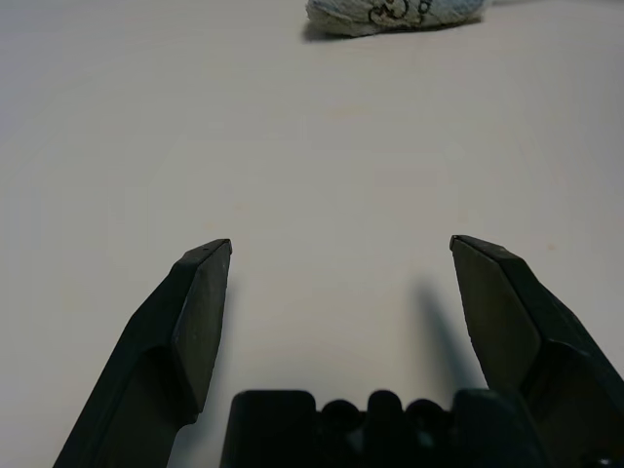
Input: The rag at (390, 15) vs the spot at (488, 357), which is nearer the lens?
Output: the spot at (488, 357)
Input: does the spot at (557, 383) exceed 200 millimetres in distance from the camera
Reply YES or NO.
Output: NO
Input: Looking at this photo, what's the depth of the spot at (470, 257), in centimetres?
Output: 11.4 centimetres, roughly.
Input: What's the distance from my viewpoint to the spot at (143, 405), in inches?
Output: That's 2.9 inches.
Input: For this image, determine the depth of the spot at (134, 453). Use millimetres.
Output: Approximately 69 millimetres.
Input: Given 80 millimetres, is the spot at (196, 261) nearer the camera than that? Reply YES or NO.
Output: NO
